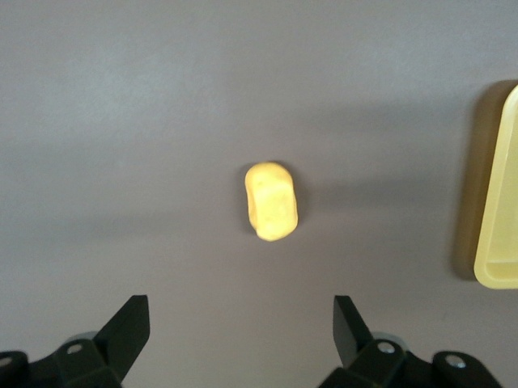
**Question:** Looking at this image, is the yellow tray at 497,250 placed to the right or the left of the oblong yellow potato at 269,182? Format: JSON
**Answer:** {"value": "right"}

**Question:** is the yellow tray at 497,250 down or up from the oblong yellow potato at 269,182 in the frame
Format: JSON
**Answer:** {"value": "down"}

**Question:** Is the oblong yellow potato at 269,182 thinner than 0.03 metres across? Format: JSON
**Answer:** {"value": false}

